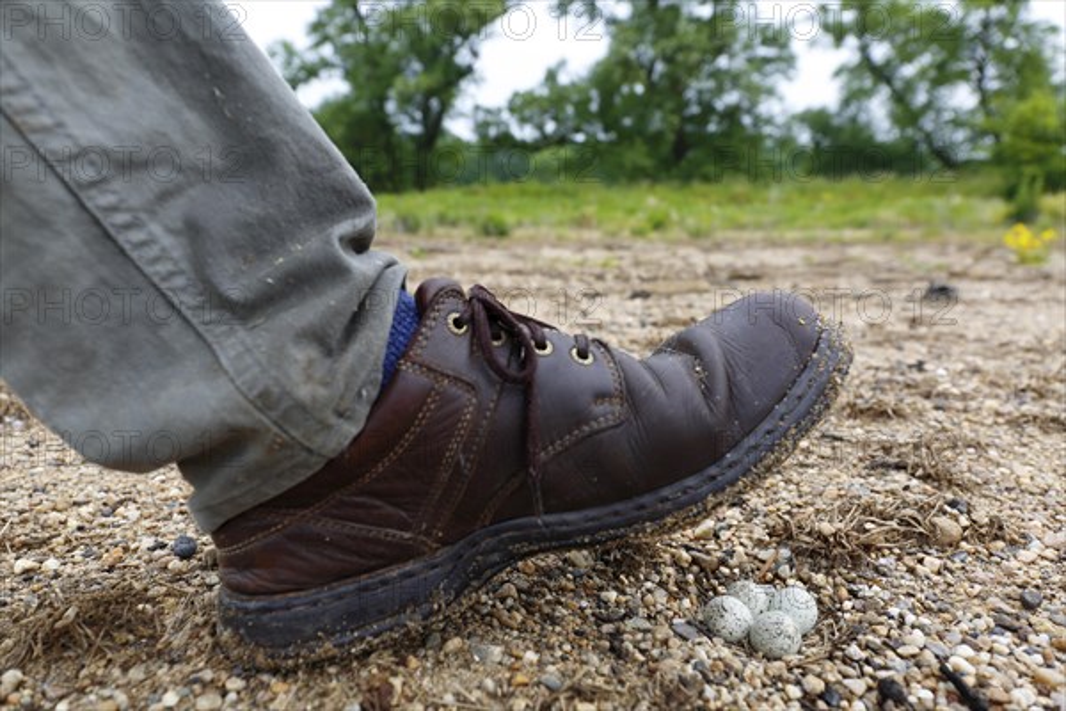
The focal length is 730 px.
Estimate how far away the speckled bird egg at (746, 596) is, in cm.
34.0
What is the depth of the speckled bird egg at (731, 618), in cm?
32.3
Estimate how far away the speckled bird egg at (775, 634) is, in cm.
31.2
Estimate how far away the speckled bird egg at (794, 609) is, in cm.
33.0
